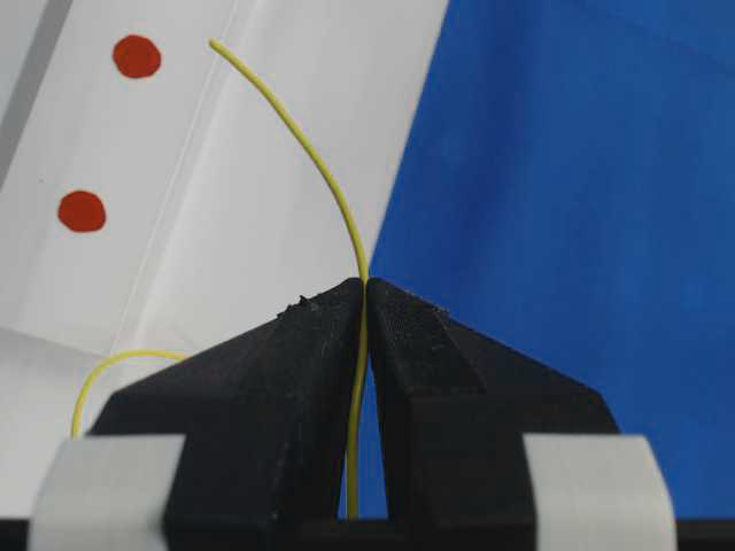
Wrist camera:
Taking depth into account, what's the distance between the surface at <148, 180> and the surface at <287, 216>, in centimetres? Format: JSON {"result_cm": 6.2}
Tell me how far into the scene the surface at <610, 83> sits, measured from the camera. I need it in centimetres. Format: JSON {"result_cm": 35.1}
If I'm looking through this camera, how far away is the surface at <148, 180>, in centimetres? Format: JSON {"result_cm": 27.3}
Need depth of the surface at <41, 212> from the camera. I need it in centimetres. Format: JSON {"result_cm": 26.4}
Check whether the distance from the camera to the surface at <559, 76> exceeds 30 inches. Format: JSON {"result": false}
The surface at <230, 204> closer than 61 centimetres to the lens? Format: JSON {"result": true}
